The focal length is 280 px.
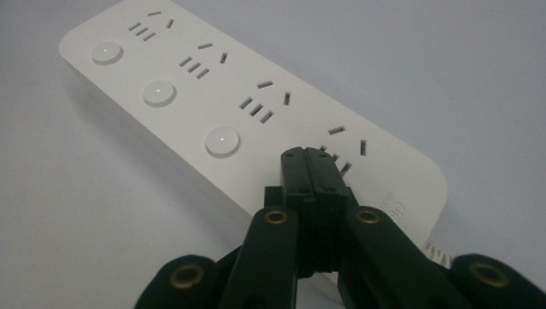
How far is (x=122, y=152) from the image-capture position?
154 mm

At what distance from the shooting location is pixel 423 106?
0.171 m

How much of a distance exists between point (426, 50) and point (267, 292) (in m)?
0.205

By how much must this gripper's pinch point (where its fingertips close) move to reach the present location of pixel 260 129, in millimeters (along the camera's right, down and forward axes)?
(-14, -18, 12)

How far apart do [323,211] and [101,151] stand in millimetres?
136

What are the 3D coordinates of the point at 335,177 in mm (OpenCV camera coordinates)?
(18, 6, 80)

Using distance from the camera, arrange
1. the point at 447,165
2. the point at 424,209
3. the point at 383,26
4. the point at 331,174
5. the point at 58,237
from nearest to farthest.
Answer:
the point at 331,174 < the point at 424,209 < the point at 58,237 < the point at 447,165 < the point at 383,26

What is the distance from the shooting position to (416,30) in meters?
0.203

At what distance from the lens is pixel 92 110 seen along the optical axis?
16.7 centimetres

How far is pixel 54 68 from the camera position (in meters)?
0.183

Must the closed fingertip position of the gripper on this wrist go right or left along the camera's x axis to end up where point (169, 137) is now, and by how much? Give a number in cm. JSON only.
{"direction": "left", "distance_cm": 5.4}

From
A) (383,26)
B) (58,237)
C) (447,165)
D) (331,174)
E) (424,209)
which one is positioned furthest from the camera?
(383,26)

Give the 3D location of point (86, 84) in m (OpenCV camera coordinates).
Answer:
(-0.102, -0.038, 0.152)

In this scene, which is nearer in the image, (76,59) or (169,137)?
(169,137)

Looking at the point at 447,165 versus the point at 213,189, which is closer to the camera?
the point at 213,189

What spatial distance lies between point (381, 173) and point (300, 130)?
3.8 cm

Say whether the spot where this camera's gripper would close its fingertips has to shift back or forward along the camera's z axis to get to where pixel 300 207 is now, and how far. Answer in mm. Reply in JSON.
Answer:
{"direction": "back", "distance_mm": 39}

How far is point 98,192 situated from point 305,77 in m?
0.136

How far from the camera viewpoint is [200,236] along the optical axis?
0.133 meters

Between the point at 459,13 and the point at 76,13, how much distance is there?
0.290m

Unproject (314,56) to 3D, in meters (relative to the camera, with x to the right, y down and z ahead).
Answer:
(0.029, -0.067, 0.190)

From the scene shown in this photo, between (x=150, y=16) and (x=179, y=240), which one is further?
(x=150, y=16)

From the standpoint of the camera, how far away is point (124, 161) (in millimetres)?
151

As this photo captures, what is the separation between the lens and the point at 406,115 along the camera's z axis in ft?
0.552

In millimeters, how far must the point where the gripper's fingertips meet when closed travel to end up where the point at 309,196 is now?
40

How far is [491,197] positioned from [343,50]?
0.407 ft

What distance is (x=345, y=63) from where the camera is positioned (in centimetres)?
18.7
